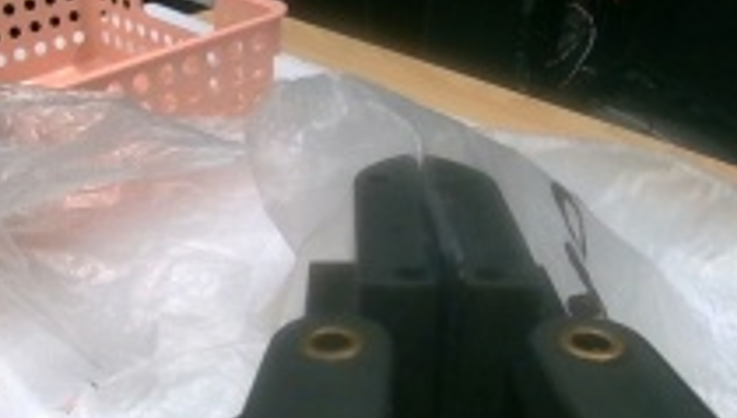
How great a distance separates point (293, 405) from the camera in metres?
0.064

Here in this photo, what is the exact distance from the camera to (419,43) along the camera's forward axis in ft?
5.315

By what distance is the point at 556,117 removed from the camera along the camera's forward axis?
0.523m

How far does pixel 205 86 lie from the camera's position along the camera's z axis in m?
0.400

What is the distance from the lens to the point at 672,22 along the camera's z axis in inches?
72.08

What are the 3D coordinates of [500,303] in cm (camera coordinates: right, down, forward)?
(1.4, 1.0, 7.9)

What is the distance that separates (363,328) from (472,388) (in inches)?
0.59

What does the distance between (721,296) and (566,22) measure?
1728 millimetres

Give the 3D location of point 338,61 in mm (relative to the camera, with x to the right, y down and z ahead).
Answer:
(-24, -117, 606)

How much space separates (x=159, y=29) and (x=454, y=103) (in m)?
0.209

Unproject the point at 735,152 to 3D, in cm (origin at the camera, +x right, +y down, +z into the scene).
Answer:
(81.2, -12.5, 169.8)

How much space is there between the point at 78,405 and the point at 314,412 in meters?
0.250

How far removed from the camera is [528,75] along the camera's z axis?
1930mm

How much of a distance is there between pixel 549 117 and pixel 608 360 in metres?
0.469

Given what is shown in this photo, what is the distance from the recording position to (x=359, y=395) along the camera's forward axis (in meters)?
0.066

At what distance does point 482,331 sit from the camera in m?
0.080

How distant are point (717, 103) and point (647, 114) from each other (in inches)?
6.16

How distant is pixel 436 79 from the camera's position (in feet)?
1.928
